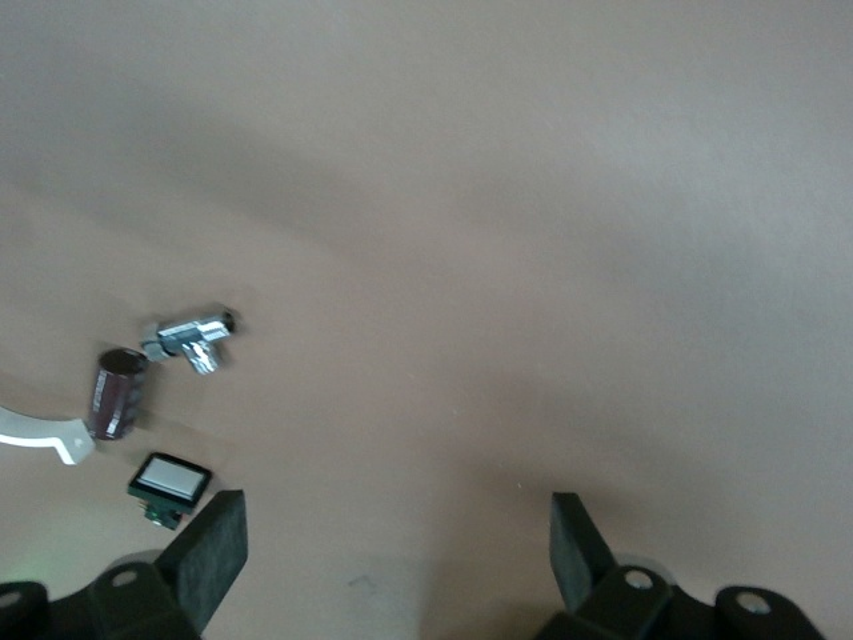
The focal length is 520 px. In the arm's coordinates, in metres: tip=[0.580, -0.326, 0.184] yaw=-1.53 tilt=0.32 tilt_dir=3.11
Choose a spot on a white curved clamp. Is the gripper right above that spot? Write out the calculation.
White curved clamp: at (69, 436)
Spot straight below the gripper: (420, 305)
Gap right in the image ≈ -0.260 m
Gap up in the image ≈ -0.095 m
Image right, in the arm's axes = (cos(yaw), sin(yaw)) = (cos(-1.53), sin(-1.53)) = (0.041, -0.999)
Image up, in the arm's axes = (-sin(yaw), cos(yaw)) = (0.999, 0.041)
Move = gap right × image right + gap up × image up = -0.260 × (0.041, -0.999) + (-0.095) × (0.999, 0.041) = (-0.106, 0.256) m
Goal = tip + move = (0.580, -0.326) + (-0.106, 0.256) = (0.474, -0.070) m
Length of the move = √((-0.106)² + 0.256²) = 0.277 m
Lined up (within 0.02 m)? 0.277 ≥ 0.02, so no
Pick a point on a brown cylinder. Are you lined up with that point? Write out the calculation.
Brown cylinder: at (116, 394)
Spot straight below the gripper: (420, 305)
Gap right in the image ≈ -0.206 m
Gap up in the image ≈ -0.053 m
Image right, in the arm's axes = (cos(yaw), sin(yaw)) = (cos(-1.53), sin(-1.53)) = (0.041, -0.999)
Image up, in the arm's axes = (-sin(yaw), cos(yaw)) = (0.999, 0.041)
Move = gap right × image right + gap up × image up = -0.206 × (0.041, -0.999) + (-0.053) × (0.999, 0.041) = (-0.061, 0.204) m
Goal = tip + move = (0.580, -0.326) + (-0.061, 0.204) = (0.519, -0.122) m
Length of the move = √((-0.061)² + 0.204²) = 0.213 m
Lined up (within 0.02 m)? 0.213 ≥ 0.02, so no
